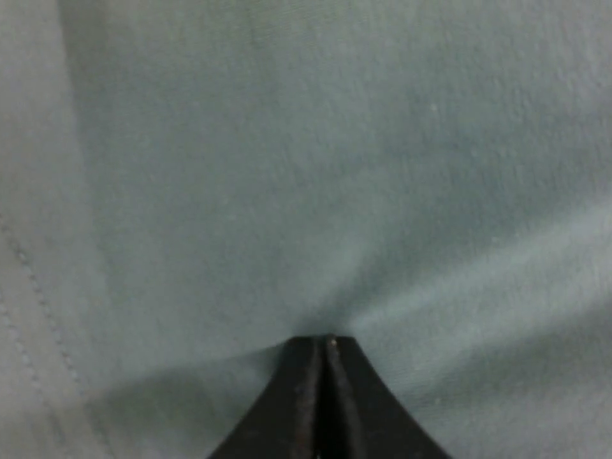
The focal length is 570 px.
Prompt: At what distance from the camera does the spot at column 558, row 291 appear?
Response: 4.3 inches

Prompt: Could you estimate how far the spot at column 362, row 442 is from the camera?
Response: 3.0 inches

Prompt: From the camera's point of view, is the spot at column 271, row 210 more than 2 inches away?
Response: Yes

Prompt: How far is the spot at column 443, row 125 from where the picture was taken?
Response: 4.0 inches

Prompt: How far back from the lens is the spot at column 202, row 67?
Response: 4.0 inches

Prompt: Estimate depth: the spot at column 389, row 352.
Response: 4.5 inches

